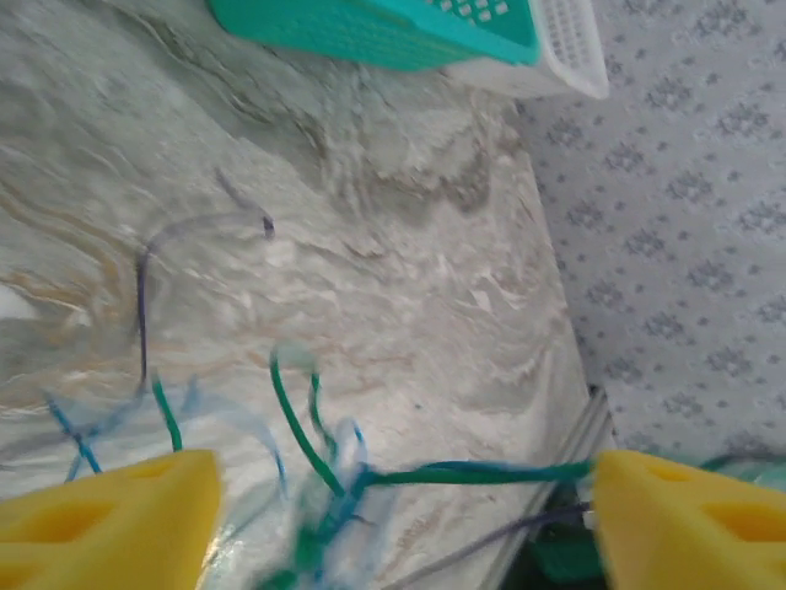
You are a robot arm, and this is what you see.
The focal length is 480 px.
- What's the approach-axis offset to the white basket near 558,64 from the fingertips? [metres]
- 0.370 m
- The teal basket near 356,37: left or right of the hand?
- left
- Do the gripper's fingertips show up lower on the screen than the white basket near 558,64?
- yes
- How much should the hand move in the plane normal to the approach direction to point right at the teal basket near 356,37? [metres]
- 0.029 m to the left, then 0.087 m up
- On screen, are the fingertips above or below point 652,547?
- above
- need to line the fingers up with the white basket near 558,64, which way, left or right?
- right
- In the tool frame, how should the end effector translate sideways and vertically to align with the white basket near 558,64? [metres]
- 0.125 m to the right, then 0.074 m up
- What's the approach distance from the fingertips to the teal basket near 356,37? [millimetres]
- 251 mm
